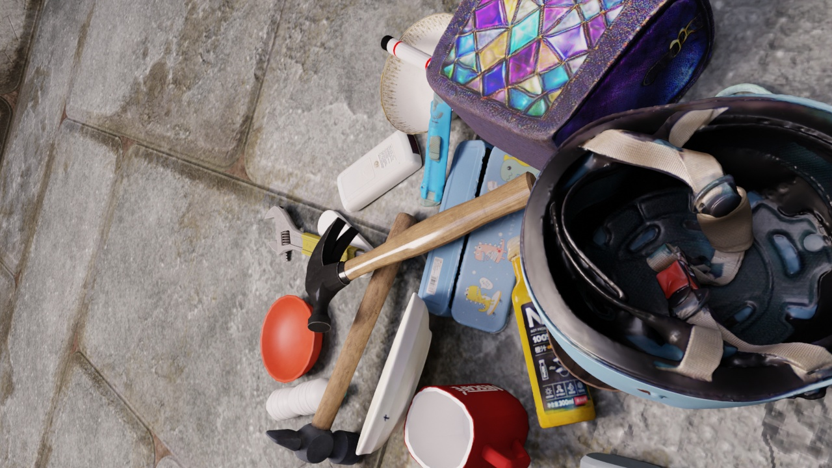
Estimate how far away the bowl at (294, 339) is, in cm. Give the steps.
Edge pixels: (291, 294), (291, 382)
Physical size ≈ 12.4 cm
Size in the image = 382 − 294 = 88 px
Focal length ≈ 600 px
Depth = focal length × physical size ÷ size in the image = 600 × 12.4 ÷ 88 = 84.5 cm
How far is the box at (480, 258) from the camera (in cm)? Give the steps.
Edge pixels: (501, 150), (459, 323)
Physical size ≈ 20.0 cm
Size in the image = √((501 − 459)² + (323 − 150)²) = 178 px
Depth = focal length × physical size ÷ size in the image = 600 × 20.0 ÷ 178 = 67.4 cm
